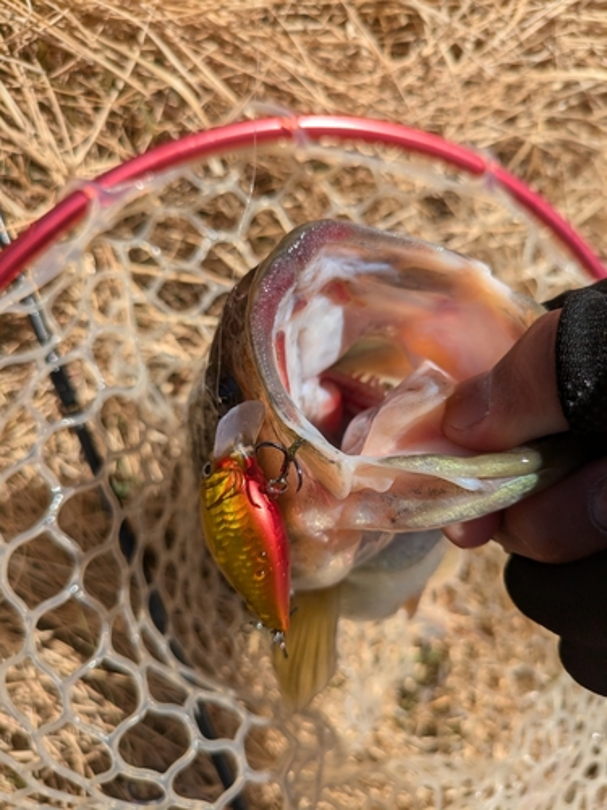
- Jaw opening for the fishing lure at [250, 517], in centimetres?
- 1.7 centimetres
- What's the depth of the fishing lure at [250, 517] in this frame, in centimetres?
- 27.9 centimetres
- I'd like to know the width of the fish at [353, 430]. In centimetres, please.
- 9.3 centimetres
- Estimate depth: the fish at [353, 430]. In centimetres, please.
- 31.8 centimetres
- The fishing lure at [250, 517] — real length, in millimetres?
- 57 millimetres
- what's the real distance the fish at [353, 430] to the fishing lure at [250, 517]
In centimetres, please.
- 5.0 centimetres
